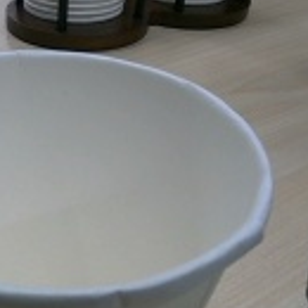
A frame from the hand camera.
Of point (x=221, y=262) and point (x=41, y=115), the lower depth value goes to point (x=221, y=262).
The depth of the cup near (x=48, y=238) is 13.3cm.
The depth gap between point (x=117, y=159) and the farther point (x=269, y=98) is 20.0cm.
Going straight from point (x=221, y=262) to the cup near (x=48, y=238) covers 7.4cm.
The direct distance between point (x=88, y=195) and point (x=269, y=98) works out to 21.6cm.
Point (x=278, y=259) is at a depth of 21.0cm.
